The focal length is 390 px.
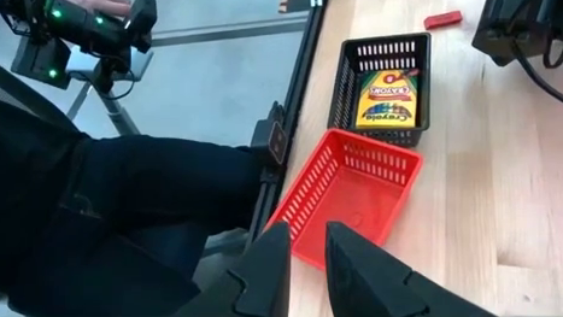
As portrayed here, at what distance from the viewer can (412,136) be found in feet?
1.468

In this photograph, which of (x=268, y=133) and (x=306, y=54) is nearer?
(x=268, y=133)

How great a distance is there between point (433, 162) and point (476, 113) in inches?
3.39

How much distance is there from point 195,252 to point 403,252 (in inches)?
21.84

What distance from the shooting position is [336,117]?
48.1 centimetres

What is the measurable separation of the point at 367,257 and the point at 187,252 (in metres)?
0.805

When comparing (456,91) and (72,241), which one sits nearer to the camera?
(456,91)

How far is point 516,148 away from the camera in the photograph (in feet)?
1.438

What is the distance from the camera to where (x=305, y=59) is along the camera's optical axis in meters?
0.620

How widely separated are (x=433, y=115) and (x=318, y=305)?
27.3cm

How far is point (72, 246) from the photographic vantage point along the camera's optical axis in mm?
743

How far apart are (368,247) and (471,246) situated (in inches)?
14.10

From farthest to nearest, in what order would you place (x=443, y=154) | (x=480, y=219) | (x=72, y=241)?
(x=72, y=241) > (x=443, y=154) > (x=480, y=219)

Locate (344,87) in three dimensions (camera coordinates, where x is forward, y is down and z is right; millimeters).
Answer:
(511, -92, 81)

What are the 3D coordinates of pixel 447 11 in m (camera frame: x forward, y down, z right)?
(0.591, -0.218, 0.248)

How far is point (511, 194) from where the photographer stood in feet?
1.345

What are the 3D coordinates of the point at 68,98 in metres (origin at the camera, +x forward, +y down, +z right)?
(2.272, -0.353, -1.253)

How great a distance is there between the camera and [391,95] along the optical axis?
512mm

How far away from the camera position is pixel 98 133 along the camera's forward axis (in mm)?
2026

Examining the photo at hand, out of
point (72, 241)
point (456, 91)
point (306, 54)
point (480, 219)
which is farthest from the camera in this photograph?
point (72, 241)

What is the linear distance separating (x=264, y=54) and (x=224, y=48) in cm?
26.8

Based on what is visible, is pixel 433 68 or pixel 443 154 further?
pixel 433 68

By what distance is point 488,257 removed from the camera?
1.252 ft
